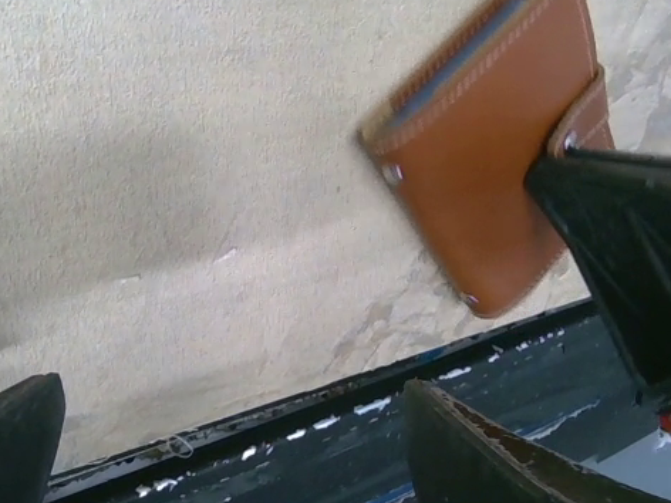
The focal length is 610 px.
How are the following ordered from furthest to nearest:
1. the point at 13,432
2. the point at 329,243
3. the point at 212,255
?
the point at 329,243
the point at 212,255
the point at 13,432

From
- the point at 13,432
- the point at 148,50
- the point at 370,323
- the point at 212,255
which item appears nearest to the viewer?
the point at 13,432

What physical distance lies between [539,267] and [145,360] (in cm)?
15.6

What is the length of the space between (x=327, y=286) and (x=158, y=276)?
6.3cm

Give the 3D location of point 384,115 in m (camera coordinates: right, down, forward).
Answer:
(0.014, -0.042, 0.194)

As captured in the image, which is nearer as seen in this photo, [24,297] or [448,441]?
[448,441]

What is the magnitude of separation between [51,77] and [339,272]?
0.112 m

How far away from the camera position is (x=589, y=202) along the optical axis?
0.205 meters

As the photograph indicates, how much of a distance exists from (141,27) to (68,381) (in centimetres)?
9.8

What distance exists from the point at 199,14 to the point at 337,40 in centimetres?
4.2

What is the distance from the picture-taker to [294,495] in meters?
0.243

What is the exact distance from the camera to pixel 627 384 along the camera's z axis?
37.9cm

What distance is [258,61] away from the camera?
0.162 metres

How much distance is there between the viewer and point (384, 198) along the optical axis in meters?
0.210

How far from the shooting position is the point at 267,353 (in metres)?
0.208

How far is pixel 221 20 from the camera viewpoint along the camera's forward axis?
152 millimetres

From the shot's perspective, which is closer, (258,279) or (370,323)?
(258,279)

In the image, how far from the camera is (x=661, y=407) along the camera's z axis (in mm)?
187

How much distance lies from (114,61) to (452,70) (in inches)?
3.92

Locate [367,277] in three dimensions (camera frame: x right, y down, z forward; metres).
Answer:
(0.011, 0.010, 0.222)

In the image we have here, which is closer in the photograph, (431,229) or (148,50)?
(148,50)

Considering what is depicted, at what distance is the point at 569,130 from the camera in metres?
0.215

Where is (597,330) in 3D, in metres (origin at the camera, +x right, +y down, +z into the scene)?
(0.135, 0.042, 0.333)
